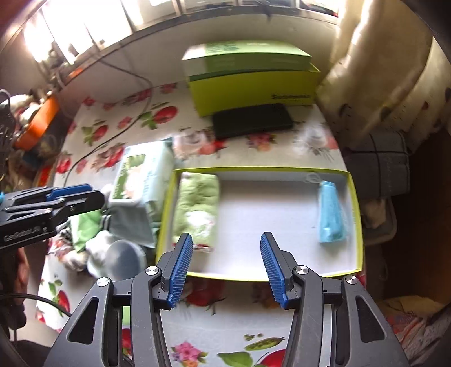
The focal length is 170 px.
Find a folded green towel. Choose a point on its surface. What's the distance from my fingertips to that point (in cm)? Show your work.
Where the fingertips would meet: pixel (226, 239), depth ~ 12.9 cm
Folded green towel: pixel (197, 206), depth ~ 23.9 cm
Ahead = object depth - fingertip depth = 23.9 - 12.9 = 11.0 cm
Right of the fingertips ~ -3.9 cm
Down from the fingertips ~ -1.7 cm
Straight-line distance = sqrt(ahead**2 + right**2 + down**2) = sqrt(11.0**2 + (-3.9)**2 + (-1.7)**2) = 11.8 cm
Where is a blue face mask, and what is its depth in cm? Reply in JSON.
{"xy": [331, 214], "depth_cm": 20.0}
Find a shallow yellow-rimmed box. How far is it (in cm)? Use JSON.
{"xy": [352, 195], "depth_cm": 21.3}
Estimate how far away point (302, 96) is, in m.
0.320
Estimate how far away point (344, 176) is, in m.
0.228
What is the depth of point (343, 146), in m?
0.372
